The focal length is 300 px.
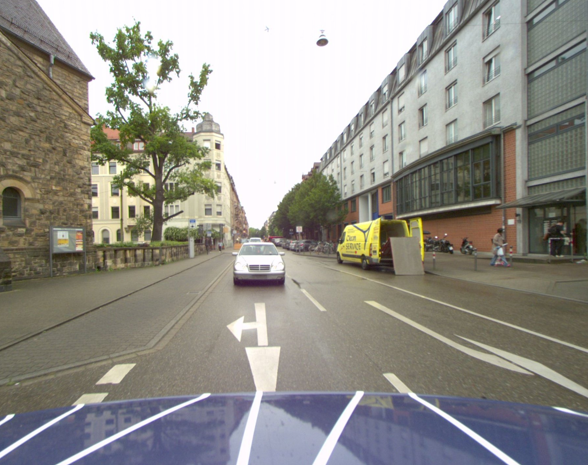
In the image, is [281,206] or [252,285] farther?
[281,206]

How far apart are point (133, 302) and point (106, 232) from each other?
4553 cm

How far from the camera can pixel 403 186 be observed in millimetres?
28982

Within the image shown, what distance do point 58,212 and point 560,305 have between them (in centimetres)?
1630

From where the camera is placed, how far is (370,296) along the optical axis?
28.7ft

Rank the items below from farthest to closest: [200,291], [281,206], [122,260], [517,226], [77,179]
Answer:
[281,206]
[517,226]
[122,260]
[77,179]
[200,291]

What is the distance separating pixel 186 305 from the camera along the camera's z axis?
7244mm

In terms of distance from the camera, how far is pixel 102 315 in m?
6.15

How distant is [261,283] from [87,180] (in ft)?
30.8

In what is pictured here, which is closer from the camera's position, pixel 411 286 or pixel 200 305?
pixel 200 305

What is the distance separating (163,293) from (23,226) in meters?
6.22

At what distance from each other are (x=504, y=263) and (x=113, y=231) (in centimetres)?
4899

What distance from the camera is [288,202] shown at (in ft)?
222

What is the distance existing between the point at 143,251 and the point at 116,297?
775cm

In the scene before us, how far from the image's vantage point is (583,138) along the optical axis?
49.5 ft

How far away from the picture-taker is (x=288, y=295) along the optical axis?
8.72 m

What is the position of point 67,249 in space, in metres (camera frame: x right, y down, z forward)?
(-9.11, 0.67, 10.93)

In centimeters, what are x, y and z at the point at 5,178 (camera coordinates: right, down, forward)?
(-996, -186, 922)

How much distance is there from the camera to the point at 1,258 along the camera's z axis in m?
7.52

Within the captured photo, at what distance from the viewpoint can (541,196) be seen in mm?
16960

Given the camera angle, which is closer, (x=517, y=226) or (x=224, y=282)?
(x=224, y=282)

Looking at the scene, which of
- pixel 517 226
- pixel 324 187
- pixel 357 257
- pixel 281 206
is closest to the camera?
pixel 357 257

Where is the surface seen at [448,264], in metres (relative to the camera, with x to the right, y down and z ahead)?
(8.02, 1.71, 16.83)
